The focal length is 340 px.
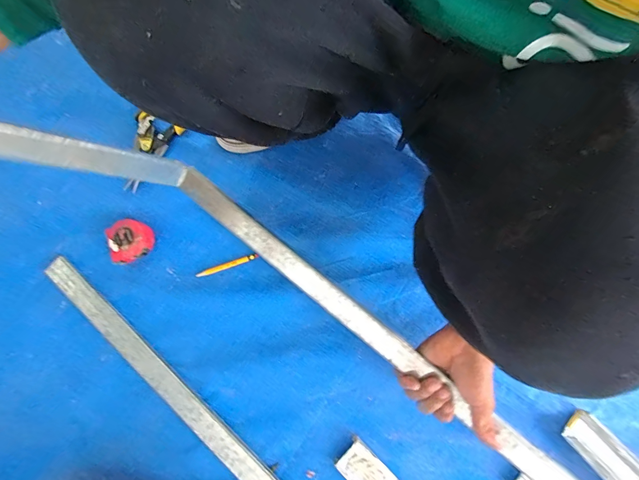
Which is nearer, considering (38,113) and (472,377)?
(472,377)

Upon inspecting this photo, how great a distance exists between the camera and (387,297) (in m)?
0.553

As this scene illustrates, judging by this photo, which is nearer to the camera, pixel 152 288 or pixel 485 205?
pixel 485 205

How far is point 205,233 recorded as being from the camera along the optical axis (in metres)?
0.579

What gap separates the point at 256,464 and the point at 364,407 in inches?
7.02

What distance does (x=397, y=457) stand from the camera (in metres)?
0.504

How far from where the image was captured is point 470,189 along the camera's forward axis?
1.012 ft

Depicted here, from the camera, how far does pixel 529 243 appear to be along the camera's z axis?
26.8 cm

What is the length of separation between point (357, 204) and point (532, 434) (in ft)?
1.403

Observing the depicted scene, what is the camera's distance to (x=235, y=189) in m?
0.573

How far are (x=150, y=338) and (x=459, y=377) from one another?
45.5cm

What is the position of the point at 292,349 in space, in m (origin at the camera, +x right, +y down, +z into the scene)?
(-0.043, 0.172, 0.533)

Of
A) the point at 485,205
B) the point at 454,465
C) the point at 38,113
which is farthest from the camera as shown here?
the point at 38,113

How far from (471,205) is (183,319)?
0.456m

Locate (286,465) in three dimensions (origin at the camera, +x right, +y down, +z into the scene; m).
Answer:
(-0.049, 0.334, 0.503)

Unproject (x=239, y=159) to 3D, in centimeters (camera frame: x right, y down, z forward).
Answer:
(-13.9, -13.9, 58.5)

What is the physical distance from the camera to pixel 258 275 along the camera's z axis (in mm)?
557

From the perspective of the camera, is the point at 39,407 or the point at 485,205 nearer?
the point at 485,205

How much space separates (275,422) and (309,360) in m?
0.103

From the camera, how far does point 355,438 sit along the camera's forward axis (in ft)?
1.657

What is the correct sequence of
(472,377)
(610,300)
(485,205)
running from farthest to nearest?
(472,377) → (485,205) → (610,300)

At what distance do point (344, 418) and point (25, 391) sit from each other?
50.1 cm

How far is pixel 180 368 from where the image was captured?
52.9 centimetres
